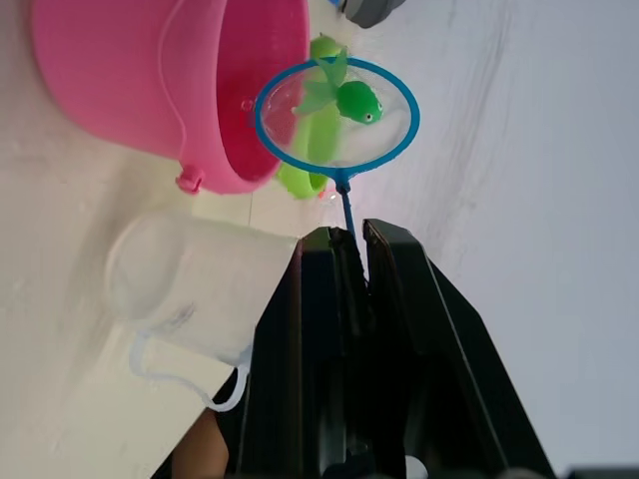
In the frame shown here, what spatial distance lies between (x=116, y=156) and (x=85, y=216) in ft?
0.125

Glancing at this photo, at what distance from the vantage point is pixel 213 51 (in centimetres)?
13.9

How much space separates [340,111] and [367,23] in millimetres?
440

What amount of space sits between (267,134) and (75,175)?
0.376 feet

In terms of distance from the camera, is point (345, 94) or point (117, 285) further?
point (117, 285)

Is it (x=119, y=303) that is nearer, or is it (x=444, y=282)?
(x=444, y=282)

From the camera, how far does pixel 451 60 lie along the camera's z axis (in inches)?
27.63

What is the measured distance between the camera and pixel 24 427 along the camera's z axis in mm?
212

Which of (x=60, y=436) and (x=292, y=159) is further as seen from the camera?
(x=60, y=436)

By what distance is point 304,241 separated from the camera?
8.3 cm

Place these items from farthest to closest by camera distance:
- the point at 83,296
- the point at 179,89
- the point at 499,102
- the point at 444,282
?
the point at 499,102
the point at 83,296
the point at 179,89
the point at 444,282

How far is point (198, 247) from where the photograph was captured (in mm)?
241

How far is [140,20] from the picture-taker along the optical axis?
13.5 cm

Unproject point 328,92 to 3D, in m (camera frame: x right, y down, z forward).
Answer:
(0.004, -0.064, 0.174)

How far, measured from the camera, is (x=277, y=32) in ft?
0.671

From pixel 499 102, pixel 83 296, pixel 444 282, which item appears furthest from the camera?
pixel 499 102

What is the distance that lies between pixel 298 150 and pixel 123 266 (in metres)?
0.149

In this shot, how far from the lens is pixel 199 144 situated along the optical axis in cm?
15.8

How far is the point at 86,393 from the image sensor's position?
0.248m

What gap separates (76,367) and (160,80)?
0.188 m

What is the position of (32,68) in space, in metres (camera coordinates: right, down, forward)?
(-0.121, -0.071, 0.163)

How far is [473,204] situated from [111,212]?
26.33 inches

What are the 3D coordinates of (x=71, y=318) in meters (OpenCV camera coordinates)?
(-0.144, 0.048, 0.224)
